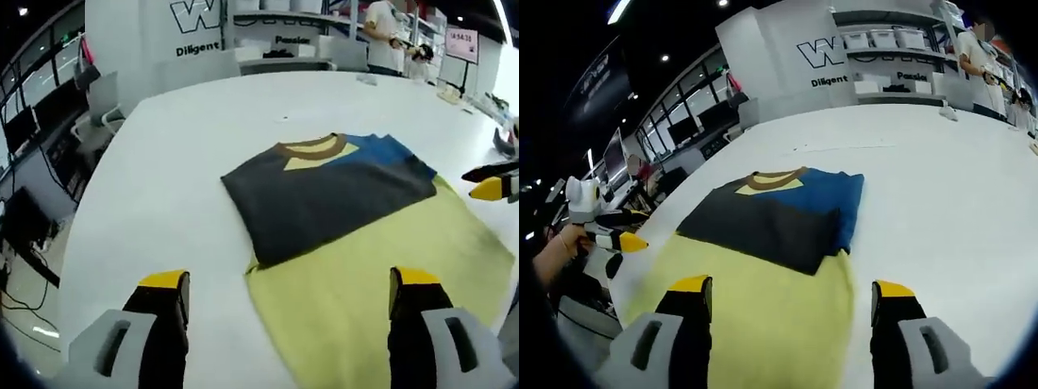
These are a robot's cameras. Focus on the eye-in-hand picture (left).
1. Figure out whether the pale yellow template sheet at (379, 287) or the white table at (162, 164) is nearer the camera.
The pale yellow template sheet.
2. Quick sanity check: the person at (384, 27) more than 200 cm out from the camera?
No.
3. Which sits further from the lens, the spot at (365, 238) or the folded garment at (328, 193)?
The folded garment at (328, 193).
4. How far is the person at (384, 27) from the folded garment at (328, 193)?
Approx. 174.8 cm.
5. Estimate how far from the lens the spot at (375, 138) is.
Approx. 35.0 cm.
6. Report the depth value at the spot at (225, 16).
Approx. 163.2 cm.
